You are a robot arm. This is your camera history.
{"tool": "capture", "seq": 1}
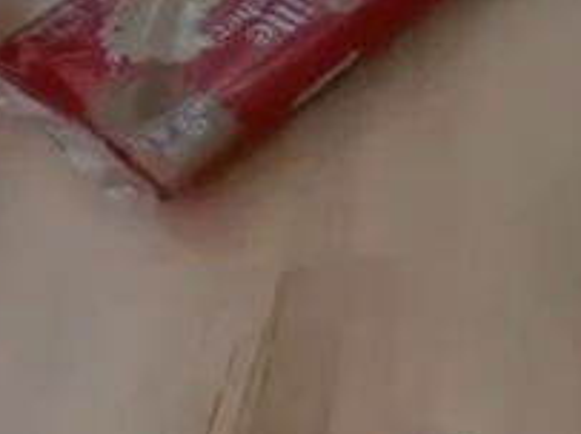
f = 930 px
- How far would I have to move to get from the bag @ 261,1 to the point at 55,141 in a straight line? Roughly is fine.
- I'd say 76 mm.
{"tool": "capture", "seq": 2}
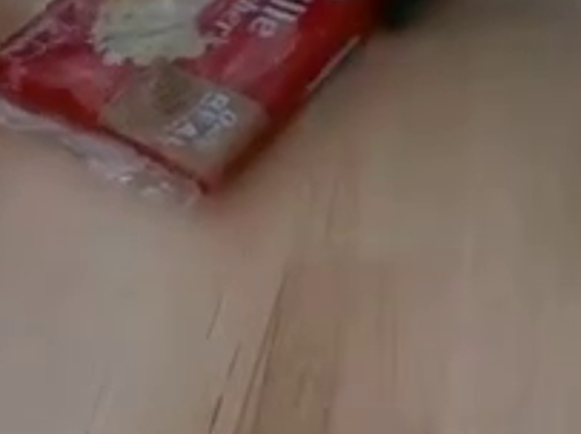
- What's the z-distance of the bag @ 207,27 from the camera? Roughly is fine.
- That's 307 mm.
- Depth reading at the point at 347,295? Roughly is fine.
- 244 mm.
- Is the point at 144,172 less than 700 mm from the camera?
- yes
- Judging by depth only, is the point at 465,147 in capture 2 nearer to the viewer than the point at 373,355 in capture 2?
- no
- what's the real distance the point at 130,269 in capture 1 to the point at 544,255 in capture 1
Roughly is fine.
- Around 114 mm, point to point.
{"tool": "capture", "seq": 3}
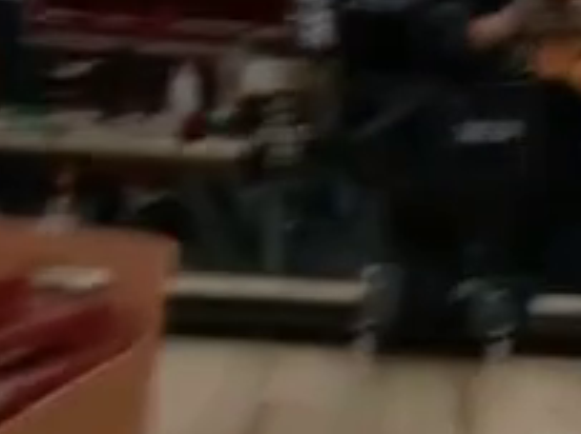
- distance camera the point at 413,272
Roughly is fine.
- Roughly 744 mm from the viewpoint.
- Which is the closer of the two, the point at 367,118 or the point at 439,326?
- Pretty sure it's the point at 367,118.
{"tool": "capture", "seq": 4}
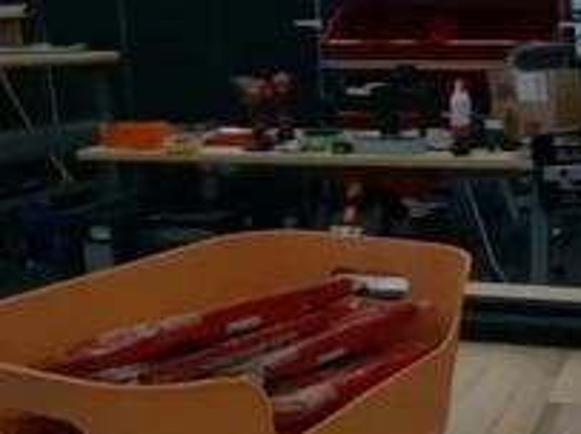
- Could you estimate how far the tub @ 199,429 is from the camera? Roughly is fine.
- Around 396 mm.
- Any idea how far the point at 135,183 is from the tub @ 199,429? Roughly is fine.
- It comes to 3511 mm.
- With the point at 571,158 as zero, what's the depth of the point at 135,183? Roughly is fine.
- 3257 mm farther.
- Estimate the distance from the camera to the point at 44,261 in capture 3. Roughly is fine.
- Somewhere near 620 mm.
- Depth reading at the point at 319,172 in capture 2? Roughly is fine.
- Approximately 275 mm.
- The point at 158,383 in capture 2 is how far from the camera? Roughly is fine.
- Close to 243 mm.
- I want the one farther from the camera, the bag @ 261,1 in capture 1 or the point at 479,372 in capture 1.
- It would be the bag @ 261,1 in capture 1.
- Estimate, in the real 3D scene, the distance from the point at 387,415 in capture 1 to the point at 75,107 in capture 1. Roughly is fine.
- 139 mm
